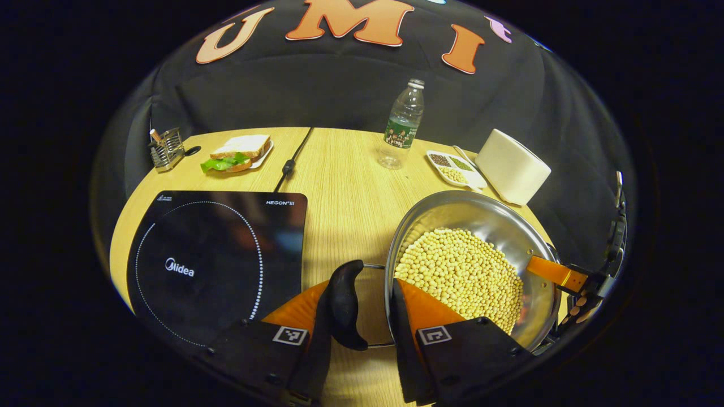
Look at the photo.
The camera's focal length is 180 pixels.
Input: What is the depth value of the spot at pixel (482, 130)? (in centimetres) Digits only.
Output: 61.3
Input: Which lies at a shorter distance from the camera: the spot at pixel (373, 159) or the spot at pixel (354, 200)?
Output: spot at pixel (354, 200)
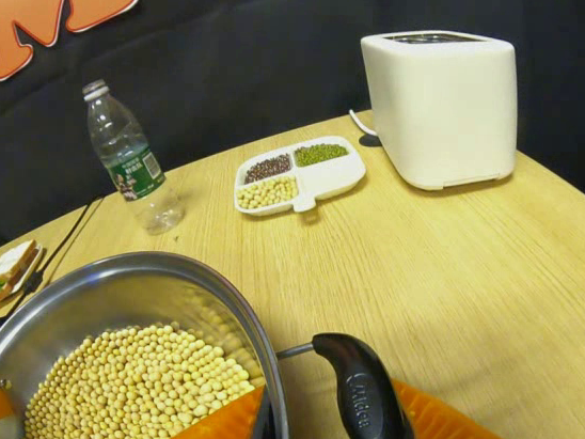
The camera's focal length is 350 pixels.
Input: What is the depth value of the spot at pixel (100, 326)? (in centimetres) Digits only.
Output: 22.5
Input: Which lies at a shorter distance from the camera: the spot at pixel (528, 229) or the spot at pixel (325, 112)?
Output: spot at pixel (528, 229)
